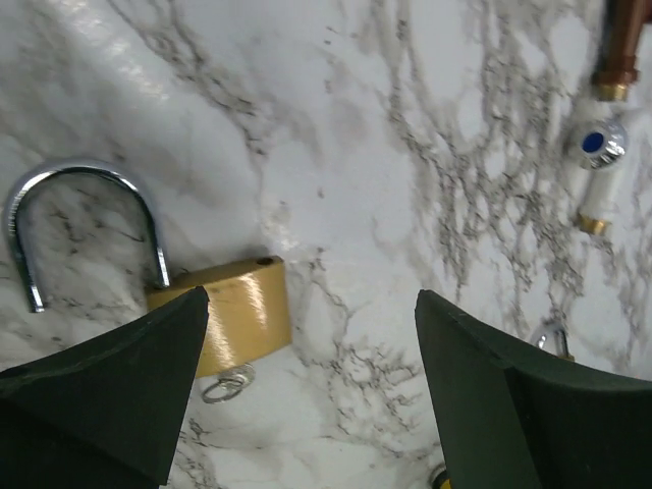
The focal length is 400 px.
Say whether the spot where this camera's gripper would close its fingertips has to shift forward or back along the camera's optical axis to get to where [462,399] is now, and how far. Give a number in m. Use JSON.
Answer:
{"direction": "back", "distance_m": 0.046}

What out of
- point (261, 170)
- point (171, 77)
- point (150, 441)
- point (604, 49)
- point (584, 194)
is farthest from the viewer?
point (584, 194)

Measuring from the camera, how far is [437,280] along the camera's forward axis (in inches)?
11.31

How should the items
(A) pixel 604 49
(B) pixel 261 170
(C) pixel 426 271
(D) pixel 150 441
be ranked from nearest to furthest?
(D) pixel 150 441 → (B) pixel 261 170 → (C) pixel 426 271 → (A) pixel 604 49

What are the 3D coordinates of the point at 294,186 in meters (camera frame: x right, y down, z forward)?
(-0.018, -0.032, 0.208)

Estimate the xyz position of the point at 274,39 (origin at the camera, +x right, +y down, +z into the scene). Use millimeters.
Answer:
(-25, -95, 179)

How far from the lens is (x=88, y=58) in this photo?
148 mm

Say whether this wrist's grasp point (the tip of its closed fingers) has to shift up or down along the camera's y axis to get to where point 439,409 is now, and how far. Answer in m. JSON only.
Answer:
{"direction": "down", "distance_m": 0.031}

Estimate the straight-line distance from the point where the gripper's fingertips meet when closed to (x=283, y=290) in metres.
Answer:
0.06

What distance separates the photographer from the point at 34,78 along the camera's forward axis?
0.467 feet

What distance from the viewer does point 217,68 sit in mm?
171

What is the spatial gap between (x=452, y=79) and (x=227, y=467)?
0.27 m

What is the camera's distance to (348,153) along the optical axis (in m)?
0.22

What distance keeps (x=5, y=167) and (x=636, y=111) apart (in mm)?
450

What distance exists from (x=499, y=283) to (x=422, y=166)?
14.1cm

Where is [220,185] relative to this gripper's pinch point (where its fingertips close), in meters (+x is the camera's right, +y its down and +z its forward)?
(-0.045, -0.049, 0.039)

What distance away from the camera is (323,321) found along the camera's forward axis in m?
0.25

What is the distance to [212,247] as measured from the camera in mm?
195

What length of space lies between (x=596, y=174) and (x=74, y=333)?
0.39 m

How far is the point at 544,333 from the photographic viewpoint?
390 millimetres

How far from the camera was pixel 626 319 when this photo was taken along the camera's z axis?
490 millimetres

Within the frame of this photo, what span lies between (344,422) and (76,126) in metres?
0.24

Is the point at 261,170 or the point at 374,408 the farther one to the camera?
the point at 374,408

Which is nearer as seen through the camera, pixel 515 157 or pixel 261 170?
pixel 261 170

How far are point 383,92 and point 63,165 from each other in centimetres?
15.6

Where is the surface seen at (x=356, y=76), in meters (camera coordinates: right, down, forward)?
(0.014, -0.089, 0.205)

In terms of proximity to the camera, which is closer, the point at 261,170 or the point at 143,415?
the point at 143,415
